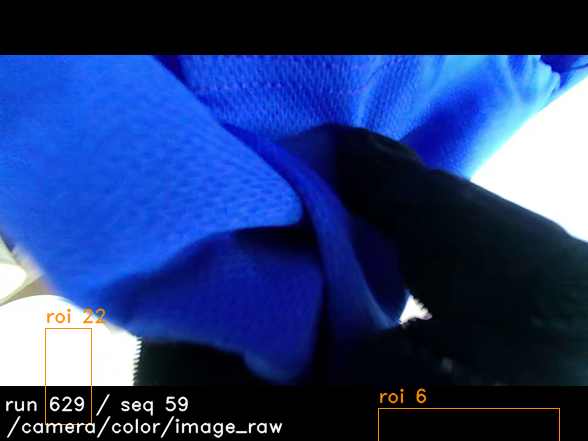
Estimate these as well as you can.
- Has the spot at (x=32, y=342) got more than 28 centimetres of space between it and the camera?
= Nope.
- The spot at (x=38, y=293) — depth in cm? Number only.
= 17.5
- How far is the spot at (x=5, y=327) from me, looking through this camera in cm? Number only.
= 16.9
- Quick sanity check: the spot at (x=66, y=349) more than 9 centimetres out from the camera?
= Yep.
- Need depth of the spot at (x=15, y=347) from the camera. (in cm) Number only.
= 17.0
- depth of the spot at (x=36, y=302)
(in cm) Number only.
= 17.5
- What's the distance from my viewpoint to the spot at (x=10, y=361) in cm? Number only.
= 16.8
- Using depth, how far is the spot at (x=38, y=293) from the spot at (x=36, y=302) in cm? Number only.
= 0.7
